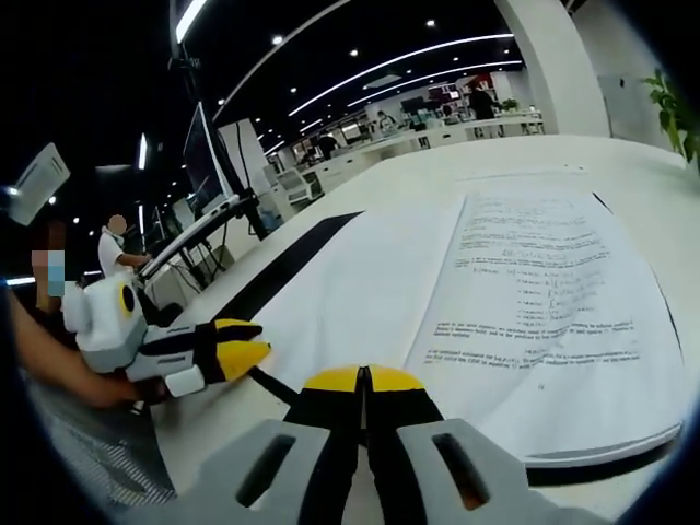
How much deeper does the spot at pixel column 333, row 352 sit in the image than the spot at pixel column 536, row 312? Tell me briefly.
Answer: The spot at pixel column 333, row 352 is 46 mm farther back.
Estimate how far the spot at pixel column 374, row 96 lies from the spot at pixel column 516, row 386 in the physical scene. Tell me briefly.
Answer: roughly 6804 mm
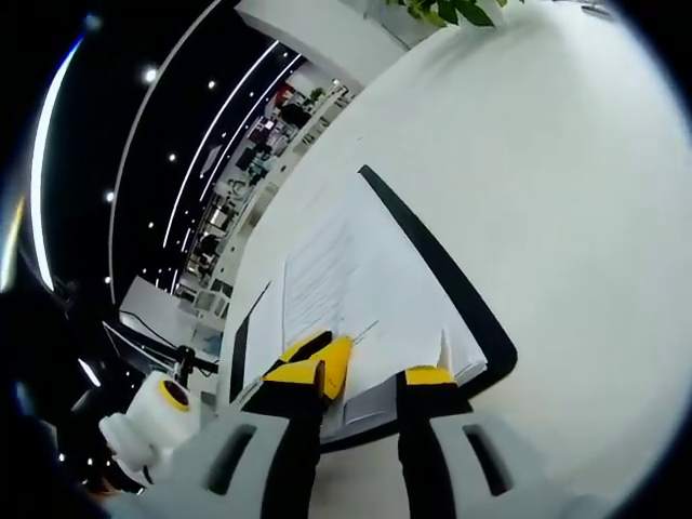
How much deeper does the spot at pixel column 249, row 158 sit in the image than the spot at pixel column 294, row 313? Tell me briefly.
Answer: The spot at pixel column 249, row 158 is 4339 mm farther back.
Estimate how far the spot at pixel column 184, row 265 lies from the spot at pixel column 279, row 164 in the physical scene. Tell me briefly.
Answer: roughly 4607 mm
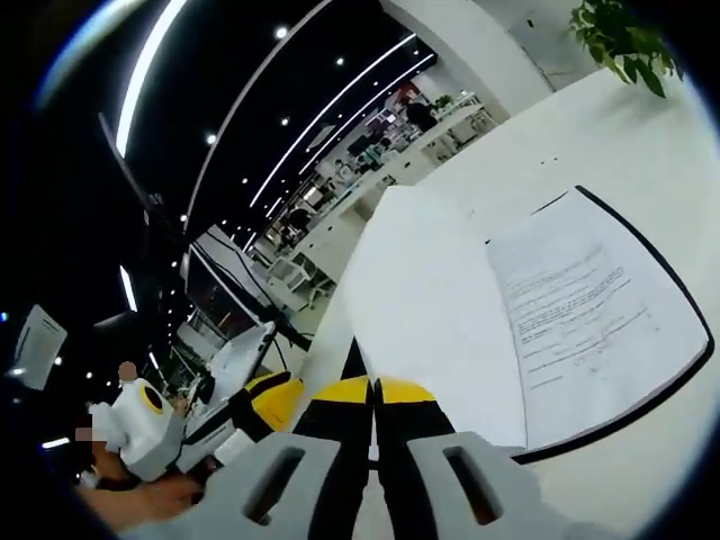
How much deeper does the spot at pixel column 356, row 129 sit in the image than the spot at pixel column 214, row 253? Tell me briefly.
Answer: The spot at pixel column 356, row 129 is 1301 mm farther back.
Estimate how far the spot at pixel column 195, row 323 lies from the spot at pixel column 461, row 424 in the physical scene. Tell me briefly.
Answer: roughly 6150 mm
